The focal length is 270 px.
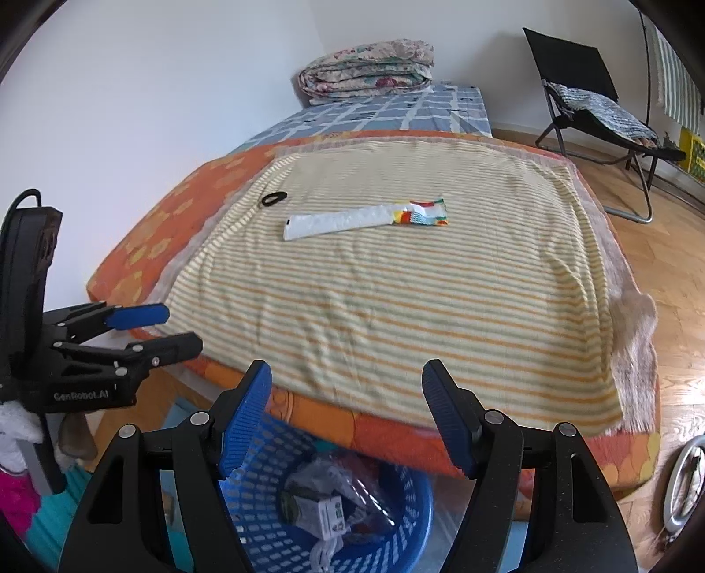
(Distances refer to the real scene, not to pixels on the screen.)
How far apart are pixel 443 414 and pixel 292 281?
220 millimetres

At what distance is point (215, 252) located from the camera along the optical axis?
348 millimetres

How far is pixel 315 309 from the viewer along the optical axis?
0.251 metres

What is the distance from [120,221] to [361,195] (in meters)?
0.798

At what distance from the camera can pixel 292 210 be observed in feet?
1.225

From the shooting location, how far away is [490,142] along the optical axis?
47.3cm

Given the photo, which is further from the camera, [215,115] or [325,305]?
[215,115]

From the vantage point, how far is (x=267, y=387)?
0.108 m

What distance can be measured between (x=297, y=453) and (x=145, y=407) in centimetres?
53.4

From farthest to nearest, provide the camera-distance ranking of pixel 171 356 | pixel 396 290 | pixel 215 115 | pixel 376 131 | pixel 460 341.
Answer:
pixel 215 115 > pixel 376 131 > pixel 396 290 > pixel 460 341 > pixel 171 356

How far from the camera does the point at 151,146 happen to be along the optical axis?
2.109 feet

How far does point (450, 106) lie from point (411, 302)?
956 millimetres

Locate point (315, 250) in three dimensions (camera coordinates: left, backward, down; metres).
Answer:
(0.036, -0.305, -0.048)

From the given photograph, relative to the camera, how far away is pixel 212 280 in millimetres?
313

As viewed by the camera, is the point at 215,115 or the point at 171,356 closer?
the point at 171,356

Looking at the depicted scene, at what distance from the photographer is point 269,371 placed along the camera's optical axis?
0.371 ft

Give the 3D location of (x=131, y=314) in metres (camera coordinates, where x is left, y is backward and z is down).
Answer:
(0.177, -0.171, 0.017)

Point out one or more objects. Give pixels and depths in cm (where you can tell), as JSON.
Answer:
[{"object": "small black ring", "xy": [273, 199]}, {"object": "striped blanket", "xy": [397, 318], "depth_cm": 22.7}, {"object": "blue basket", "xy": [397, 520], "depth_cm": 28.5}, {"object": "long white wrapper", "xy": [366, 221], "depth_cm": 30.6}]
